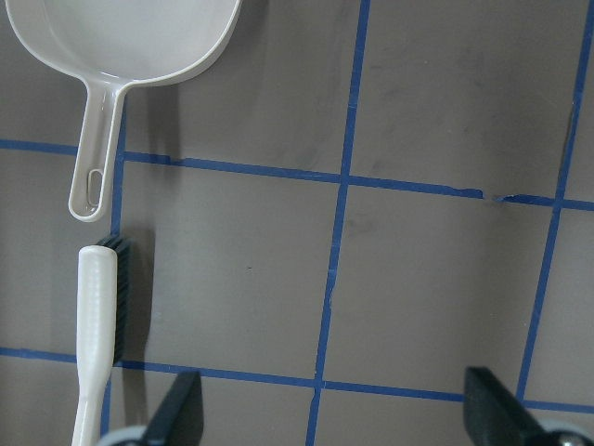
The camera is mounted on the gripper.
### Move the jaws to point at the white dustpan at [120, 38]: how far each way?
A. right by 200mm / down by 223mm
B. left by 200mm / up by 223mm
C. left by 200mm / down by 223mm
D. right by 200mm / up by 223mm
B. left by 200mm / up by 223mm

### Quick check: fingertips to the white brush at [98, 325], along the approach axis, how far?
A. 269mm
B. 171mm
A. 269mm

### find the forward offset of the white dustpan at [120, 38] from the fingertips along the gripper's pointing direction
A. 504mm
B. 824mm
C. 308mm
D. 1347mm
C. 308mm

### Left/right offset of the white brush at [98, 325] with respect to the end effector?
A. right by 216mm
B. left by 216mm
B. left by 216mm

